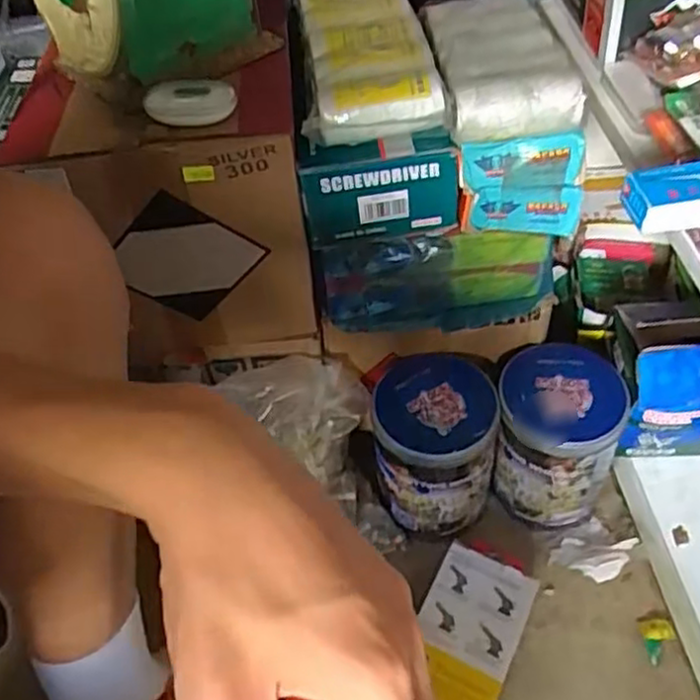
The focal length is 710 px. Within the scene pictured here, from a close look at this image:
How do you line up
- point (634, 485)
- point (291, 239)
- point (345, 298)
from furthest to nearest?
point (634, 485) → point (345, 298) → point (291, 239)

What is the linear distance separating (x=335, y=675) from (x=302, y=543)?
4.0 centimetres

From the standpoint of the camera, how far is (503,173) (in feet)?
1.726

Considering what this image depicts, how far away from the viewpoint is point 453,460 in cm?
62.5

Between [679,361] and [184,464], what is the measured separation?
0.493m

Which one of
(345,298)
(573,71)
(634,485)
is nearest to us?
(573,71)

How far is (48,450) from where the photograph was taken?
24.7 cm

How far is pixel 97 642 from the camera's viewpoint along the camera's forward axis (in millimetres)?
505

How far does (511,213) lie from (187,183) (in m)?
0.248

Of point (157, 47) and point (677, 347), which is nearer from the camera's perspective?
point (157, 47)

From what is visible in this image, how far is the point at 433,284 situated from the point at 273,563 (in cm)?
41.8

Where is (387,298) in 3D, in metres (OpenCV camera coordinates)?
(0.033, -0.047, 0.625)

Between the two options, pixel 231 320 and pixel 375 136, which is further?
pixel 231 320

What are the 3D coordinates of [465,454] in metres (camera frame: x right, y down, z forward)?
(0.100, 0.089, 0.624)

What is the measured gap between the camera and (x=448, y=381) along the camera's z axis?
0.673 m

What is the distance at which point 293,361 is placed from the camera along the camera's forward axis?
670 millimetres

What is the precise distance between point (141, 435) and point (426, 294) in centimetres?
41.7

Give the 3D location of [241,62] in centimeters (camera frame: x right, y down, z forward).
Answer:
(-8.7, -23.1, 55.4)

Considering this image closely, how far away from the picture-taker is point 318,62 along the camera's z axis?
532mm

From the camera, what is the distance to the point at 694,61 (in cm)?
49.2

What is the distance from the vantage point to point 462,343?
0.680 m

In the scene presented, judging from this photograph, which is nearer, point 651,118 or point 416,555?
point 651,118

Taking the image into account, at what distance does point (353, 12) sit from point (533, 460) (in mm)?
418
